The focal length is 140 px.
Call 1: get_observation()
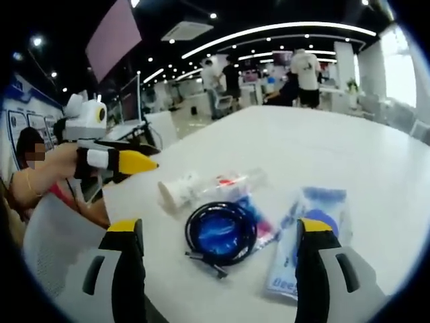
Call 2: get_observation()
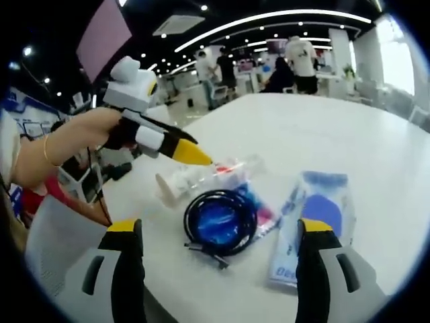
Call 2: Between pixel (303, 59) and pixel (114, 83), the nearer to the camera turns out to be pixel (114, 83).
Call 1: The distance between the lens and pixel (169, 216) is 27.5 cm.
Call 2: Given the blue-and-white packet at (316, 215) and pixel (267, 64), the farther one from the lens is pixel (267, 64).
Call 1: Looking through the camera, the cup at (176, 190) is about 26.4 cm away.
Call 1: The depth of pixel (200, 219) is 20.9 cm.
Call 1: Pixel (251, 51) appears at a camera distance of 387.9 cm.
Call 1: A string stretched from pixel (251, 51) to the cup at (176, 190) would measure 543.0 cm.
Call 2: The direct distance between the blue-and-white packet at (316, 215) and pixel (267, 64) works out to 457.3 cm.
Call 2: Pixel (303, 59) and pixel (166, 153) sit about 261.5 cm from each other.
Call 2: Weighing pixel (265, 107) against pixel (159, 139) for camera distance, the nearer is pixel (159, 139).
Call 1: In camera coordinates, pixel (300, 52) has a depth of 161.4 cm.
